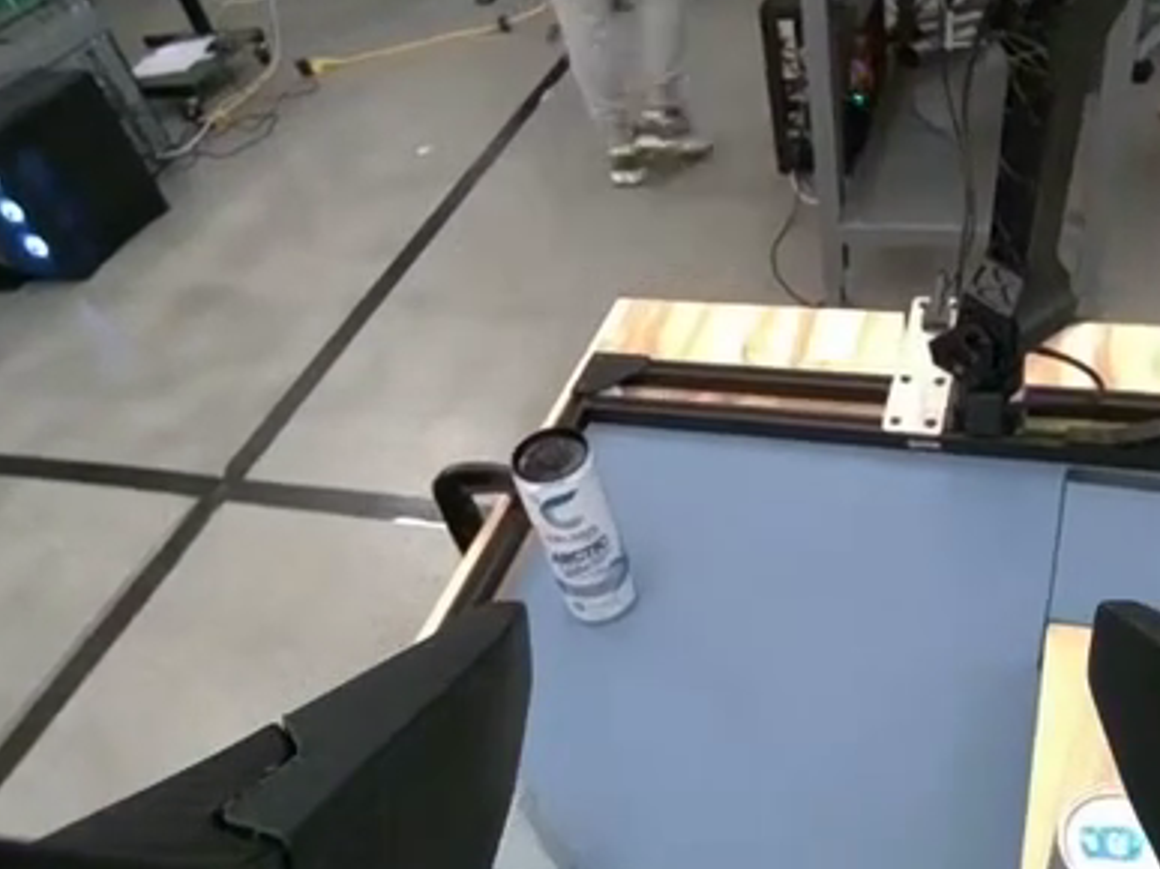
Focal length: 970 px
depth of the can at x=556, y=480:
64 centimetres
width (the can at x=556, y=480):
5 centimetres
